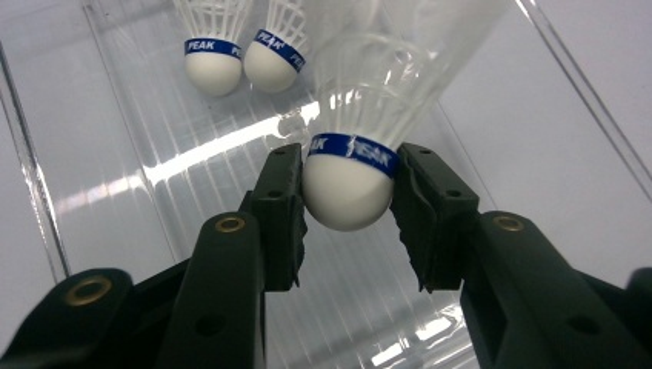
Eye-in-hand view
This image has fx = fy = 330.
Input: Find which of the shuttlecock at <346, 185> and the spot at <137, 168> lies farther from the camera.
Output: spot at <137, 168>
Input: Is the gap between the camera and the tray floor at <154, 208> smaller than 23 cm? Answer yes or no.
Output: yes
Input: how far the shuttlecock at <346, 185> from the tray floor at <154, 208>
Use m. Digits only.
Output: 0.108
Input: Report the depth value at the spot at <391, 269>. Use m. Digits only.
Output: 0.157
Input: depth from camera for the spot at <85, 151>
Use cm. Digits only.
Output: 16.5
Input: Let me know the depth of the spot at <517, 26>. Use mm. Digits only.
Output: 190
